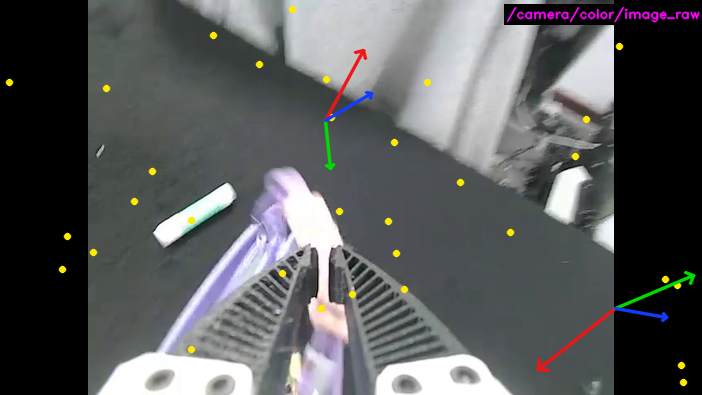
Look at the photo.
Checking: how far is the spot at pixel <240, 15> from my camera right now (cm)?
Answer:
56.1
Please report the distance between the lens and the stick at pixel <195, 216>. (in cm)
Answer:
40.7
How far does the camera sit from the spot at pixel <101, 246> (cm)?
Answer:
38.7
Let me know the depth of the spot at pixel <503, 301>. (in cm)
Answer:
41.0
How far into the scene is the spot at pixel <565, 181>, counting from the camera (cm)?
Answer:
126.2
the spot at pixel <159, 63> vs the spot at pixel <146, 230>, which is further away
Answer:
spot at pixel <159, 63>
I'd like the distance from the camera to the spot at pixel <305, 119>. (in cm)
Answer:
51.2
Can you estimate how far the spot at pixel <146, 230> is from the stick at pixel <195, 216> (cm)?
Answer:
5.4
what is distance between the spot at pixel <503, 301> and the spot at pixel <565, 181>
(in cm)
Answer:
103.8
